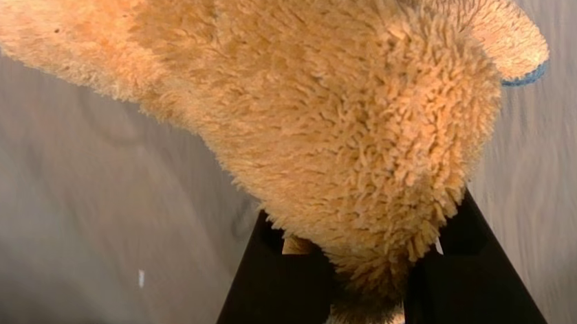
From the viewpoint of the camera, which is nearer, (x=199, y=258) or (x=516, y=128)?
(x=516, y=128)

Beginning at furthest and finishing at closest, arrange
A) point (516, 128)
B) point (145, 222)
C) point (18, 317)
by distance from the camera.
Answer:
point (18, 317) > point (145, 222) > point (516, 128)

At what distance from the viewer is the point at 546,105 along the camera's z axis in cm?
33.0

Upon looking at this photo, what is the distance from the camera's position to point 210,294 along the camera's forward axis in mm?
484

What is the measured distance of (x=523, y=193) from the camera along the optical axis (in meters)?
0.38

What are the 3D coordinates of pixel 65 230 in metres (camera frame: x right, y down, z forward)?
(-0.212, 0.064, 0.440)

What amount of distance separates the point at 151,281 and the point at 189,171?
158mm

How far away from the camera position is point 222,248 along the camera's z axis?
0.44 meters

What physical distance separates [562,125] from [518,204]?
3.39 inches

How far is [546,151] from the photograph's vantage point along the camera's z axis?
0.36m

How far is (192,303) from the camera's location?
495 millimetres

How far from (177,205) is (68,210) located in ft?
0.34

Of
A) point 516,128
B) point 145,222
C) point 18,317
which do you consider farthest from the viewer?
point 18,317

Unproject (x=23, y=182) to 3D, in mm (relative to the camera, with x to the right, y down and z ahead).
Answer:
(-234, 17, 407)

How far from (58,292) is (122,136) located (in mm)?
236

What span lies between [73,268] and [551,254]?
1.580ft

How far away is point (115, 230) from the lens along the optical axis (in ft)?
1.43

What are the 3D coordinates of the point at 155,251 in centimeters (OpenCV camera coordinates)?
(-13.0, 8.6, 44.9)

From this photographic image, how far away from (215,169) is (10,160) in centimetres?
17.4

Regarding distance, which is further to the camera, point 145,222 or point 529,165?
point 145,222

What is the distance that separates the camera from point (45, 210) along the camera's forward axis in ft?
1.40

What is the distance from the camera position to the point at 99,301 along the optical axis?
50.4 centimetres
